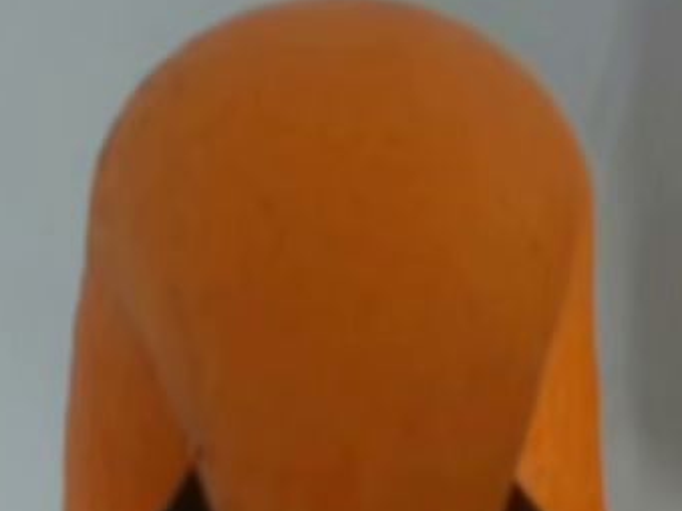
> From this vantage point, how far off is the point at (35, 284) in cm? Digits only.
32.6
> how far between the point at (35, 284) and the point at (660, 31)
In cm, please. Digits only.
17.8
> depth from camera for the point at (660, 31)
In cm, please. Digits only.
31.9
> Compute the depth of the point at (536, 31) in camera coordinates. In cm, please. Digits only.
31.7
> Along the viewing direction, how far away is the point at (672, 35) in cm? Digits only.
32.0
